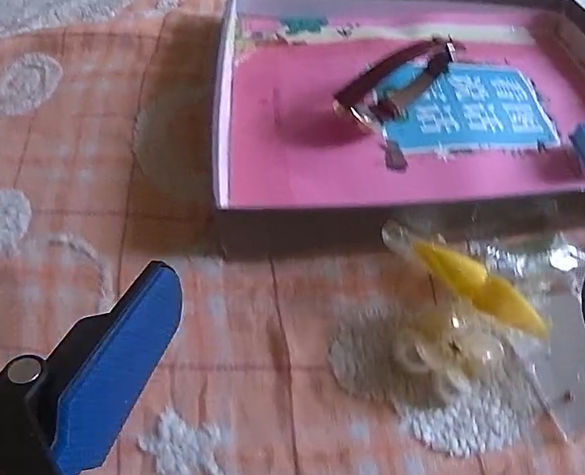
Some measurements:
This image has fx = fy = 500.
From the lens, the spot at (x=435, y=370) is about 20 cm away.
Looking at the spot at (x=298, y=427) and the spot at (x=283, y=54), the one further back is the spot at (x=283, y=54).
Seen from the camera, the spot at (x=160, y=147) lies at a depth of 29 cm.
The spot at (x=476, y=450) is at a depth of 20 cm.
